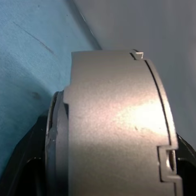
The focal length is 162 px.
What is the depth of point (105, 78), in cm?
6.6
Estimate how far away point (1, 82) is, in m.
0.093
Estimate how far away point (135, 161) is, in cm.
5.5
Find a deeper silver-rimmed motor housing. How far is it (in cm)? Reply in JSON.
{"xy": [116, 135], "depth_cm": 5.7}
